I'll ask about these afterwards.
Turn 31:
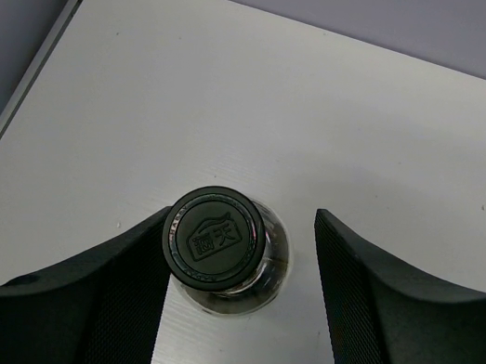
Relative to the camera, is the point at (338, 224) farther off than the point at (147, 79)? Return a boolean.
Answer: false
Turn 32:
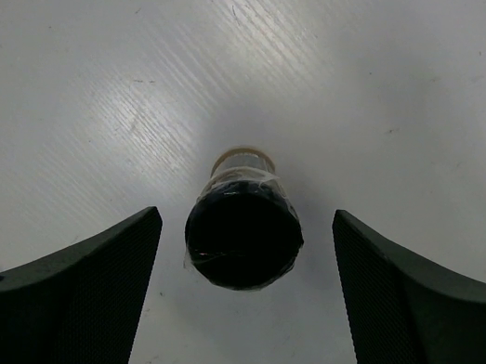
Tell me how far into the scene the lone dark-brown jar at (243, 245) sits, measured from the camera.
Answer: About 12.2 centimeters from the camera.
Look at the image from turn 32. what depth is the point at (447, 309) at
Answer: Its depth is about 5.8 centimeters.
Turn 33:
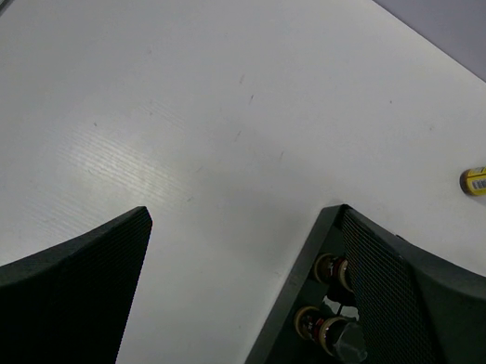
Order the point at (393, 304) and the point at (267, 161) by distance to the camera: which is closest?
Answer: the point at (393, 304)
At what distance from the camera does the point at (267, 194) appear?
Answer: Approximately 46.8 centimeters.
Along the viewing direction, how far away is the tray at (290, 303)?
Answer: Depth: 41.3 centimeters.
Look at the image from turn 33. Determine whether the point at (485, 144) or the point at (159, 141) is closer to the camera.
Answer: the point at (159, 141)
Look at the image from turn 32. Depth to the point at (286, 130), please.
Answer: Looks like 21.5 centimeters.
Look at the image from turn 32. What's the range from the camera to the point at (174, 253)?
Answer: It's roughly 23.5 centimeters from the lens.
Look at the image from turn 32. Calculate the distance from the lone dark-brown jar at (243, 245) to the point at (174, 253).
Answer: I'd say 12.4 centimeters.
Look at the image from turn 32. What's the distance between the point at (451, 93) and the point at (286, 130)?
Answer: I'd say 10.0 centimeters.
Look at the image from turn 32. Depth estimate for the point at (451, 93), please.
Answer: It's 20.8 centimeters away.
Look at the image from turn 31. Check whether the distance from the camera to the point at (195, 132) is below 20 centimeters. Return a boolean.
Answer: false
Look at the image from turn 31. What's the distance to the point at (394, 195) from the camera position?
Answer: Its depth is about 35.2 centimeters.
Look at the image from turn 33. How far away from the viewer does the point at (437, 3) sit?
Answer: It's about 52.6 centimeters away.
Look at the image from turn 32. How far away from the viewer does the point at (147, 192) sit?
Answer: Maybe 22.6 centimeters.
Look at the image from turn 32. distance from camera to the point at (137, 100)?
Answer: The camera is 21.3 centimeters from the point at (137, 100).
